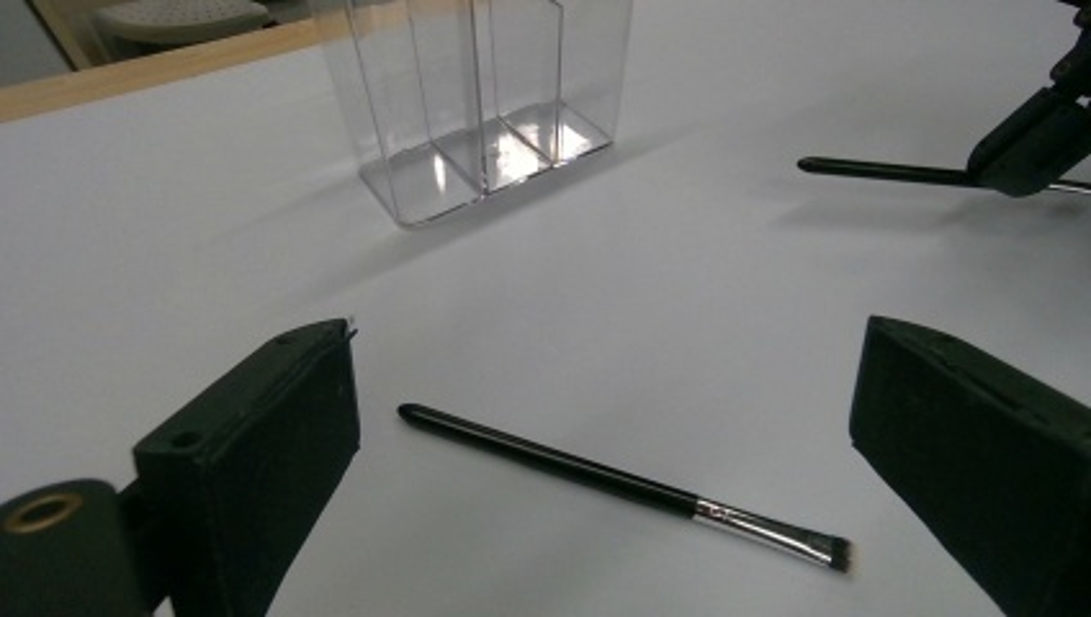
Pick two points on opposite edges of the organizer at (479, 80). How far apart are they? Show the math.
True size ≈ 13.2 cm
Opposite edges: (343, 113), (616, 113)
Size in the image = 616 − 343 = 273 px
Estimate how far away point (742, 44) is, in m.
0.383
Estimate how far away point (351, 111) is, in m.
0.238
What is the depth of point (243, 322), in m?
0.220
